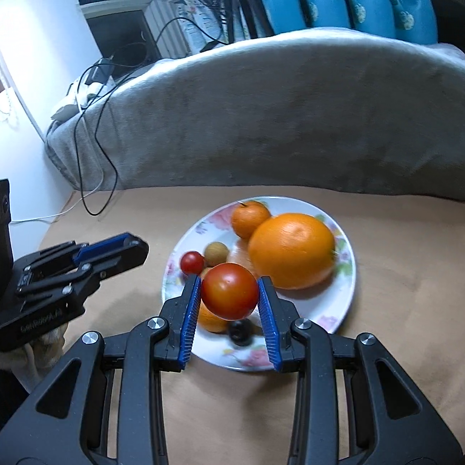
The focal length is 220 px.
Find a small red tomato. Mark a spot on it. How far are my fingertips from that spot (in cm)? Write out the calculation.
Where the fingertips would meet: at (228, 286), depth ≈ 12.9 cm
Small red tomato: at (229, 289), depth ≈ 10.5 cm
Ahead = object depth - fingertip depth = 10.5 - 12.9 = -2.4 cm
Right of the fingertips ≈ 0.1 cm
Down from the fingertips ≈ -0.5 cm
Total distance = √(ahead² + right² + down²) = √((-2.4)² + 0.1² + (-0.5)²) = 2.5 cm
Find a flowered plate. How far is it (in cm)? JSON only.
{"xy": [325, 304], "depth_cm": 15.5}
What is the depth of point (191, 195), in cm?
33.6
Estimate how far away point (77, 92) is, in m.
0.30
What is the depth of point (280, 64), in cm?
16.3
